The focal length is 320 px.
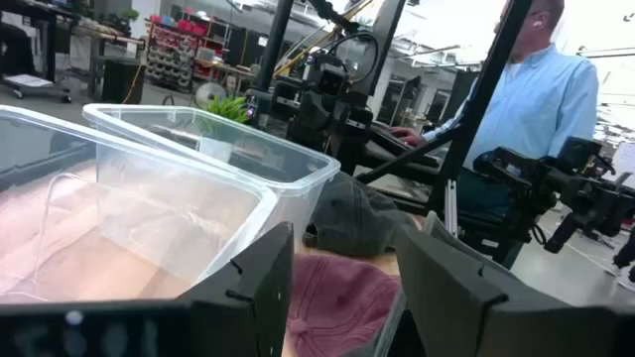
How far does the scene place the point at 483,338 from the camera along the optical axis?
63mm

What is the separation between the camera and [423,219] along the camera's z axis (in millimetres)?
704

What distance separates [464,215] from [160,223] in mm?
670

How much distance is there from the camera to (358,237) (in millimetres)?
457

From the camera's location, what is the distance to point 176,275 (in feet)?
1.06

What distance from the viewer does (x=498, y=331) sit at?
59 millimetres

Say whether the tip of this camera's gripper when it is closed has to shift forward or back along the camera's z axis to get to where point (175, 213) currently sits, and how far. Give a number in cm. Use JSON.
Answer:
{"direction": "forward", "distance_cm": 18.5}

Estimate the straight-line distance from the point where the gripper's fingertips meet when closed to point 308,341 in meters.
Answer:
0.22

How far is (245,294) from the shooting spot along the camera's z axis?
2.36 inches

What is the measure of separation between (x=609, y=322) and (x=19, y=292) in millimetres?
352

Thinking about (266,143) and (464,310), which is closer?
(464,310)

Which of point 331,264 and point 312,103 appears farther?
point 312,103

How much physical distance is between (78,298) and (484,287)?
12.52 inches

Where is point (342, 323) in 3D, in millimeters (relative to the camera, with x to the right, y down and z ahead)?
(22, 140, 313)

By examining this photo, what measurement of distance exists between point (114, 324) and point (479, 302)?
6.2cm

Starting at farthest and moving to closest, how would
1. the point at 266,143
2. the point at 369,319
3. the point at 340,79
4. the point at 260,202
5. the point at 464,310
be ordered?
the point at 340,79, the point at 266,143, the point at 369,319, the point at 260,202, the point at 464,310

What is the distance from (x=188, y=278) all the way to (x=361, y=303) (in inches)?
6.89

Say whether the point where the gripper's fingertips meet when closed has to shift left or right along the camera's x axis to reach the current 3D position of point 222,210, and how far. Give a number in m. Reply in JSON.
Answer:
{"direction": "left", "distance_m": 0.093}

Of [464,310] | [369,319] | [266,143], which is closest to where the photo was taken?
[464,310]

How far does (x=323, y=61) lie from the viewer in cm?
59.6

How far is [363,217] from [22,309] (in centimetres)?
44.1

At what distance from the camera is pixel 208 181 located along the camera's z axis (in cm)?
26.4

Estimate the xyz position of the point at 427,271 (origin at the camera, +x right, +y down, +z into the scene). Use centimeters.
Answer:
(2.8, 2.4, 8.5)

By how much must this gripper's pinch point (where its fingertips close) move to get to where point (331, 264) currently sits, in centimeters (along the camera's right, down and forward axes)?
(0.2, 6.9, 23.1)

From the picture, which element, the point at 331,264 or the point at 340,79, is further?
the point at 340,79

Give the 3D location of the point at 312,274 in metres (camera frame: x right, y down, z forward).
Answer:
(-0.009, 0.097, 0.336)

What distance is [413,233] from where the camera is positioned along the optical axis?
0.10m
